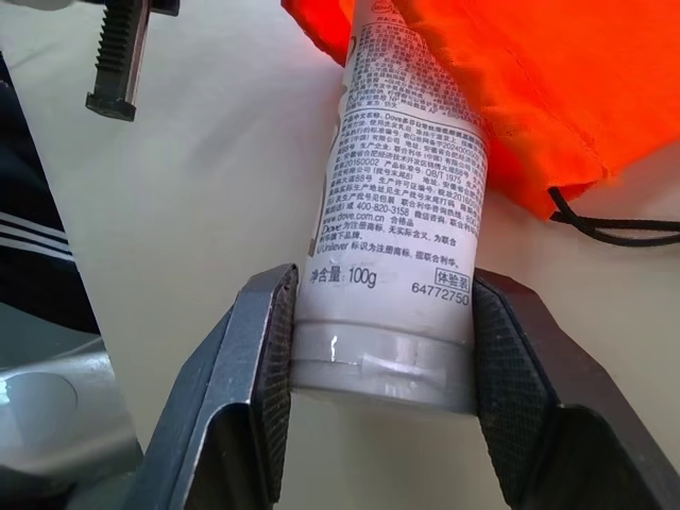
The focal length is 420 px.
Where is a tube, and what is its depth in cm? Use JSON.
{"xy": [384, 313], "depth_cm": 7.5}
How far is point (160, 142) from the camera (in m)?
0.171
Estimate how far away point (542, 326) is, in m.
0.066
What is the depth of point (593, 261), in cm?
10.6
